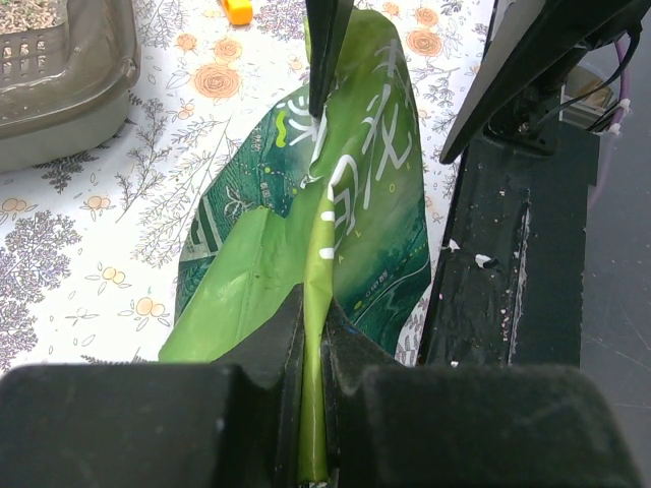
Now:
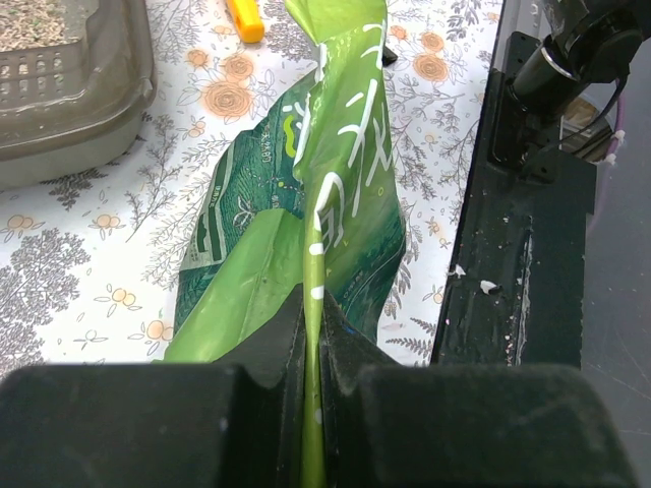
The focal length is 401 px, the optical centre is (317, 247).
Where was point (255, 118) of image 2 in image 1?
[244, 98]
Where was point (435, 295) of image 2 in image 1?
hidden
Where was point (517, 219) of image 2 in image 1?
[514, 192]
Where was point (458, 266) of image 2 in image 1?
[451, 241]
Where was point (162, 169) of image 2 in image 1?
[151, 151]
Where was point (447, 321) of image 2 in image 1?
[440, 296]
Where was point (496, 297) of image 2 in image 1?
[492, 271]
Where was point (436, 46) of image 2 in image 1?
[430, 21]
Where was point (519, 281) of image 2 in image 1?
[516, 254]
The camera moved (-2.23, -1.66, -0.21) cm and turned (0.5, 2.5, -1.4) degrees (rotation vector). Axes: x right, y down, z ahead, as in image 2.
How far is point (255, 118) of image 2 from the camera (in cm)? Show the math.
Match in image 1: (244, 98)
Lens distortion: small
Corrected for the turn = (244, 98) rotated by (-0.5, -2.5, 1.4) degrees = (230, 99)
Shift in x = 230 − 255 = -25 px
Pixels from centre = 230 − 317 = -87 px
Depth = (focal length × move right − pixels from centre × move ahead) / shift = (401 × (-2.23) − (-87) × (-0.21)) / (-25) = (-894.23 − 18.27) / (-25) = -912.5 / (-25) = 36.5 cm
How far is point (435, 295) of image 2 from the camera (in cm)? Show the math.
Match in image 1: hidden, so can't triangulate
Estimated depth ≈ 32.4 cm
